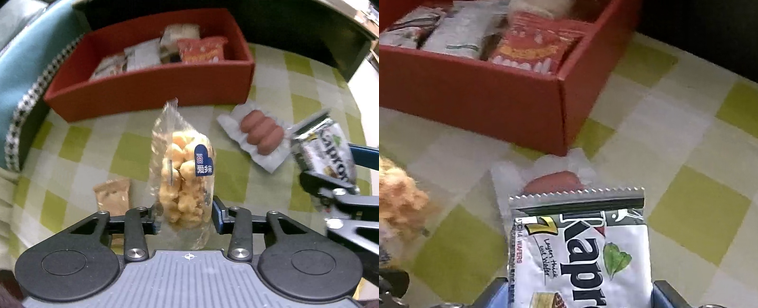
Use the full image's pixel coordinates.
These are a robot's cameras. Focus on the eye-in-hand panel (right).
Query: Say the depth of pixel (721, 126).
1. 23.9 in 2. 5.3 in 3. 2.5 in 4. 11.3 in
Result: 4. 11.3 in
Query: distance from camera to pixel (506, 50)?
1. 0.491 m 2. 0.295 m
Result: 2. 0.295 m
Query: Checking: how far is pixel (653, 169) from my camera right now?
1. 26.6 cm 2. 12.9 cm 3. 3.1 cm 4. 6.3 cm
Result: 1. 26.6 cm
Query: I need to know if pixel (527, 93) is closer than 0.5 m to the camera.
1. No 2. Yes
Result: 2. Yes
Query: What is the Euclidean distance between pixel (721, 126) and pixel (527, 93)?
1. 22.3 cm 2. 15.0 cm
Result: 2. 15.0 cm
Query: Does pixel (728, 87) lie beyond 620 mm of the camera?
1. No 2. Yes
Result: 1. No
